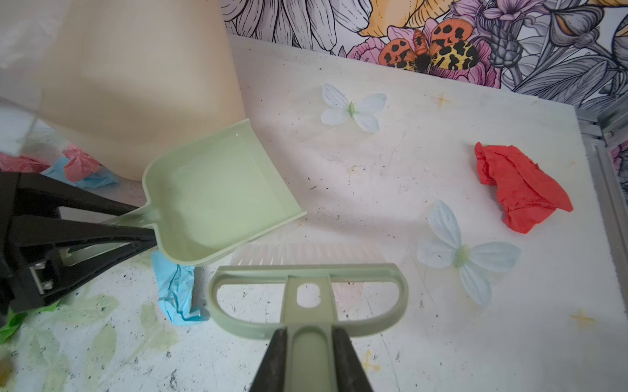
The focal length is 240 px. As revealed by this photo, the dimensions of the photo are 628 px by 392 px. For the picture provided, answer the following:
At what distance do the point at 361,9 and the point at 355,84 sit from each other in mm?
102

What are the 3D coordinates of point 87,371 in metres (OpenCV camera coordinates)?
(-0.213, 0.154, 0.208)

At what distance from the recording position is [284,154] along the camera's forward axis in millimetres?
329

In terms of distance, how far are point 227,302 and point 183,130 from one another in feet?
0.570

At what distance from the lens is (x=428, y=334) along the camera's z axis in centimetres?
23.1

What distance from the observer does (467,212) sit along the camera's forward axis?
0.968ft

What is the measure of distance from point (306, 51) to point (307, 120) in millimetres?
158

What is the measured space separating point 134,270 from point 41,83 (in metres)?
0.174

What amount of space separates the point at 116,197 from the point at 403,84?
446 millimetres

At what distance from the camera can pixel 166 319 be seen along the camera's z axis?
0.231 m

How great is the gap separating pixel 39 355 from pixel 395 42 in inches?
23.09

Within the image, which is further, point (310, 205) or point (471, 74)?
point (471, 74)

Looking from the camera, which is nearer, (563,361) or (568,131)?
(563,361)

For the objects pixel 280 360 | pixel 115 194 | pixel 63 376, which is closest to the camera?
pixel 280 360

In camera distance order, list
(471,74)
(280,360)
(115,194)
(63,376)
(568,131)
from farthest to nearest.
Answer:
1. (471,74)
2. (568,131)
3. (115,194)
4. (63,376)
5. (280,360)

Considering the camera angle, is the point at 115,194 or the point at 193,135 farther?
the point at 115,194

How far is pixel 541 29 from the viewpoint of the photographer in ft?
1.131

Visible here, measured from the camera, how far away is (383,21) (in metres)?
0.388

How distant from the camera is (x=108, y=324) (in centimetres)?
22.7

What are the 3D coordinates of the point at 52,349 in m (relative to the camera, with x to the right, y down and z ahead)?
(-0.254, 0.139, 0.216)

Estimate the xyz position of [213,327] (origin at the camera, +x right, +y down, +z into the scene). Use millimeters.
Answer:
(-101, 123, 228)

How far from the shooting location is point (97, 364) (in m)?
0.211

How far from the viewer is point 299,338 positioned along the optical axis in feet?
0.265
